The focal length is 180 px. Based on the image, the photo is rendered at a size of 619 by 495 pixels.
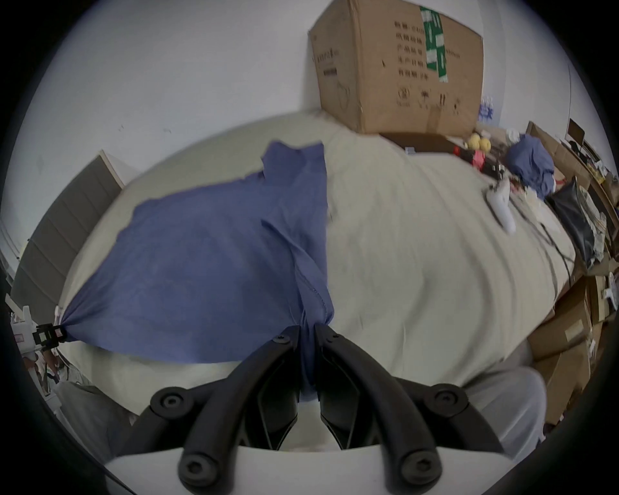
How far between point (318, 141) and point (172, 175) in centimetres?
56.5

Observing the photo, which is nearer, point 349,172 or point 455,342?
point 455,342

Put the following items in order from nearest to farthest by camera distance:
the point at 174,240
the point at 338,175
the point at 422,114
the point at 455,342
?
the point at 455,342 → the point at 174,240 → the point at 338,175 → the point at 422,114

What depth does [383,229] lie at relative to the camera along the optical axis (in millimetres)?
233

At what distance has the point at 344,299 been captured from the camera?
182mm

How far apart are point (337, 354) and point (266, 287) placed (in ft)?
0.442

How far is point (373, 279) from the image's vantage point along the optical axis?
0.191 metres

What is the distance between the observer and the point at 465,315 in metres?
0.143

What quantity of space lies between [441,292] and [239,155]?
58.9cm

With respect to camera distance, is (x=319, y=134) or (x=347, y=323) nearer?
(x=347, y=323)

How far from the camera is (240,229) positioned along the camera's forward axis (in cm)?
25.1

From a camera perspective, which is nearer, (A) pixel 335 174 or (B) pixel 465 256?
(B) pixel 465 256

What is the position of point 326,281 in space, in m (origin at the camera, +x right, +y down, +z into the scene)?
(0.018, 0.036, 0.195)

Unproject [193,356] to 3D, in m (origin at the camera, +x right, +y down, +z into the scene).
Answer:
(-0.126, 0.118, 0.150)

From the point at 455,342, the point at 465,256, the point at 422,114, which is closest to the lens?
the point at 455,342

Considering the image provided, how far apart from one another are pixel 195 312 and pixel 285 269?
0.396ft

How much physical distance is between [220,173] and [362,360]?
1.679ft

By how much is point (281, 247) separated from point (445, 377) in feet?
0.757

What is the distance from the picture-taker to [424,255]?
0.199 metres

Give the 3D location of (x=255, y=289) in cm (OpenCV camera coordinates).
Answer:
(-6.0, 4.5, 19.3)

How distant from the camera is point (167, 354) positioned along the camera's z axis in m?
0.147

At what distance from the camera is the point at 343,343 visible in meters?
0.081

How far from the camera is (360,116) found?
440 millimetres
